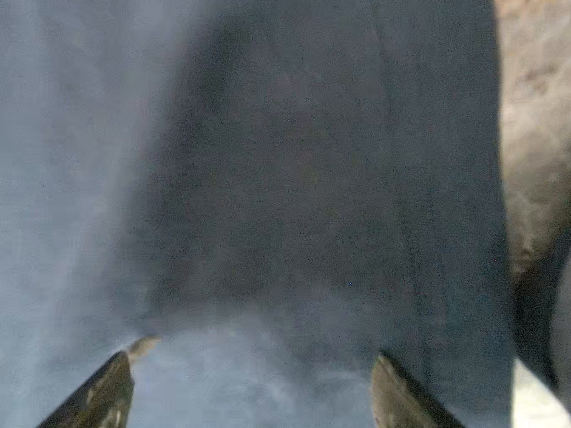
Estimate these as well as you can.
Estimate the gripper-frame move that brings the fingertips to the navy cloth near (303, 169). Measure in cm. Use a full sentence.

To bring the fingertips to the navy cloth near (303, 169), the gripper must move 2 centimetres to the right, 6 centimetres up and 2 centimetres forward.

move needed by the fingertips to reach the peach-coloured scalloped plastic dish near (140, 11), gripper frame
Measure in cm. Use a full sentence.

This image doesn't seem to have a peach-coloured scalloped plastic dish in it.

